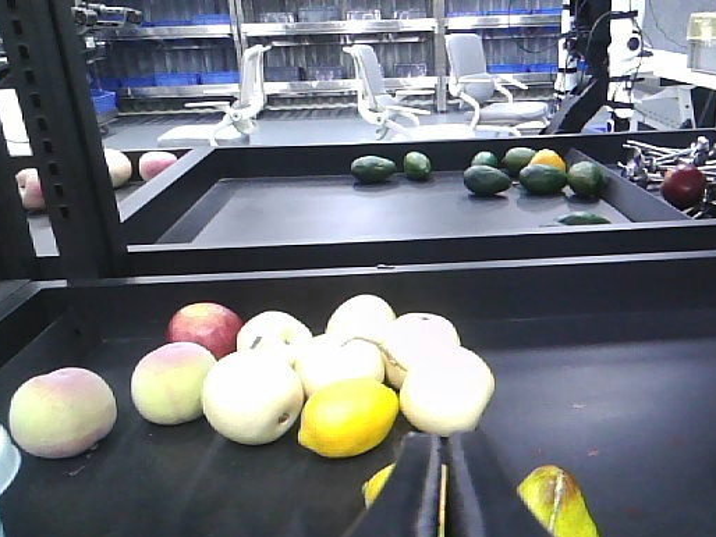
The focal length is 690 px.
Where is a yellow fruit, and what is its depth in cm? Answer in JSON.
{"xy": [347, 418], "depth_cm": 57.4}
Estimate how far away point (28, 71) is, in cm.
73.8
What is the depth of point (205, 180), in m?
1.454
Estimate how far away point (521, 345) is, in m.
0.792
